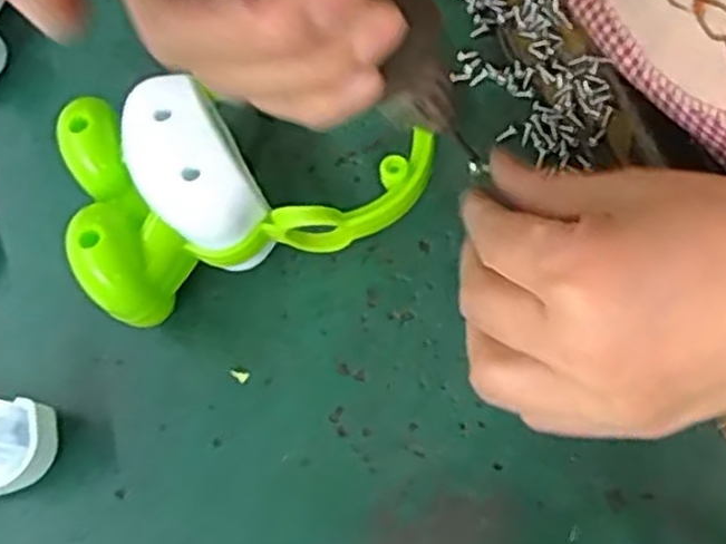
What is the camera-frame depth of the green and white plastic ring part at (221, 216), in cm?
29.1
